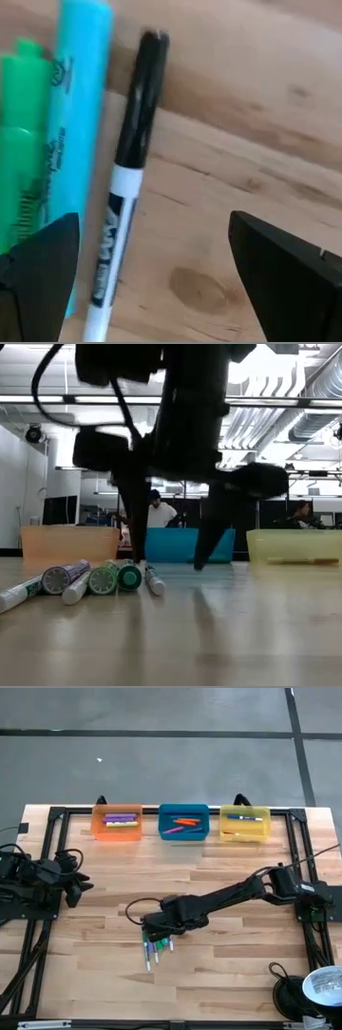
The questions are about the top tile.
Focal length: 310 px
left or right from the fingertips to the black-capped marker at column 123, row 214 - left
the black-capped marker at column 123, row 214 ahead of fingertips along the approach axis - 0.8 cm
